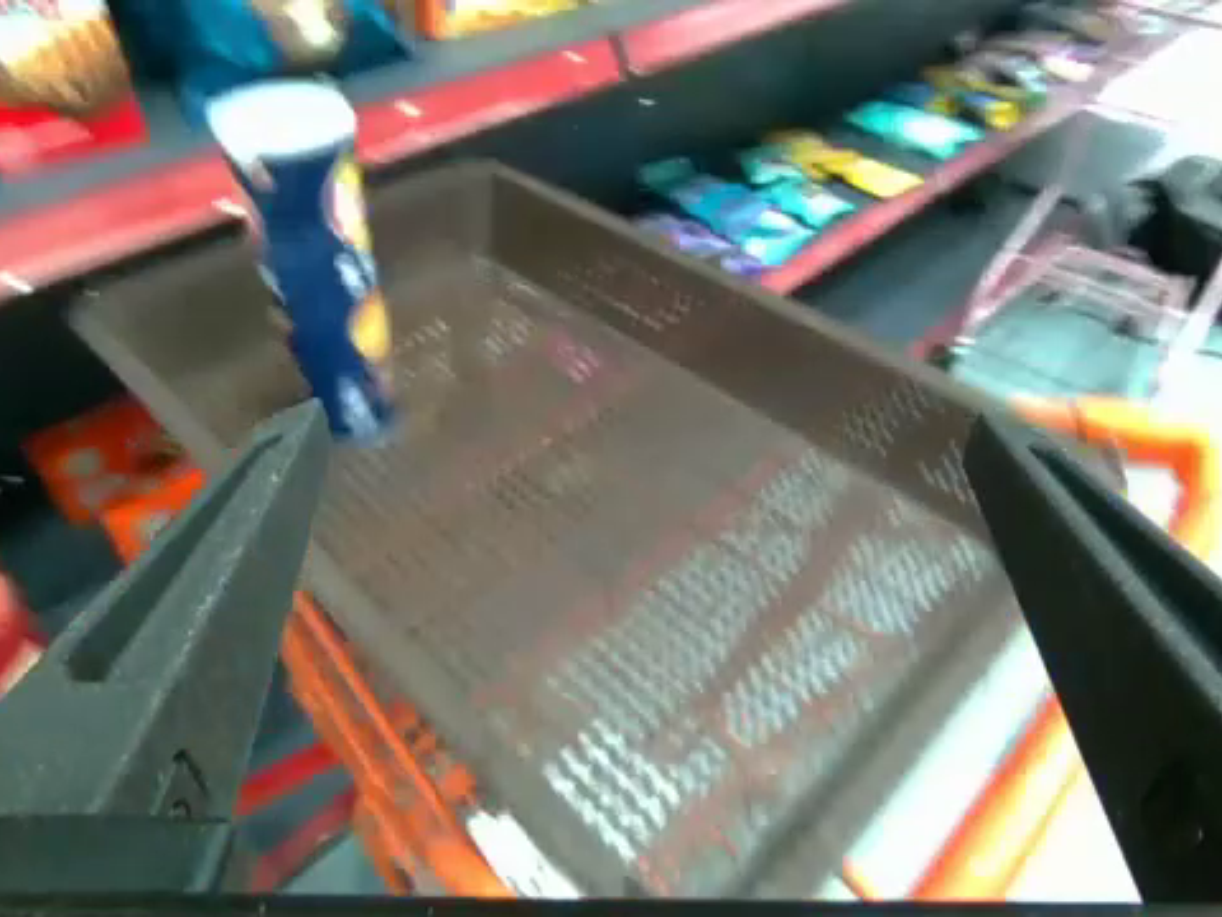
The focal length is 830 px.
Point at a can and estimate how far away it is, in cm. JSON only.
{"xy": [283, 118], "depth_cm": 40.8}
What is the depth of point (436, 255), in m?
0.673
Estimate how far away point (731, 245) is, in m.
1.150
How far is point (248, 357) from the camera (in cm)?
57.7
